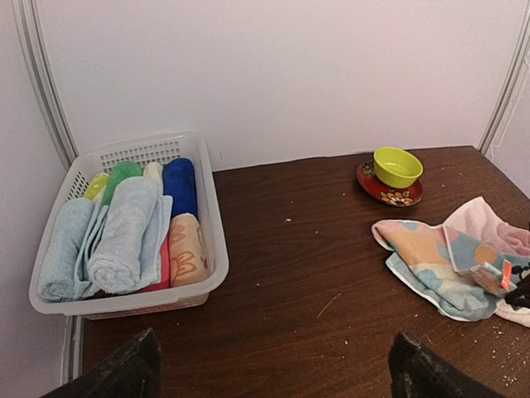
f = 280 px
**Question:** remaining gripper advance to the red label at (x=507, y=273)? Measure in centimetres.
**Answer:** 17.4 centimeters

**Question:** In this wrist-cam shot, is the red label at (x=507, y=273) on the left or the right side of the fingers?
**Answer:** right

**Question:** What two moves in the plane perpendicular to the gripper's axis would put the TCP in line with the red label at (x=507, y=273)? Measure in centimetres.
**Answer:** 33.8 centimeters right; 12.3 centimeters down

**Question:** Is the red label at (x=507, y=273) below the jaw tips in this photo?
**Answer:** no

